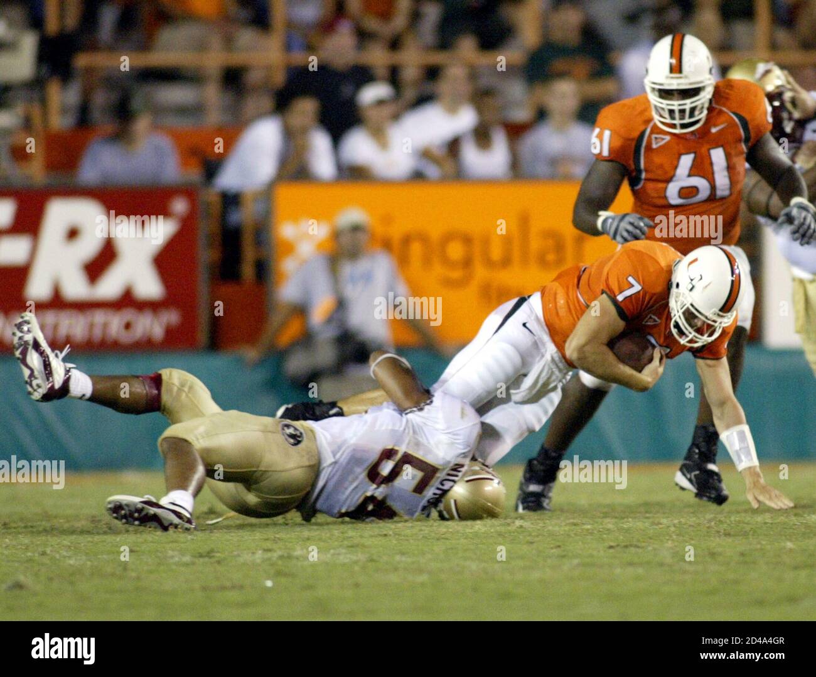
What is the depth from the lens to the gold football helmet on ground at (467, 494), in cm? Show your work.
Edge pixels: (438, 506), (505, 506)
True size across the view ≈ 30.3 cm
Size in the image = 505 - 438 = 67 px
Focal length ≈ 1380 px
Depth = focal length * true size / size in the image = 1380 * 30.3 / 67 = 624.1 cm
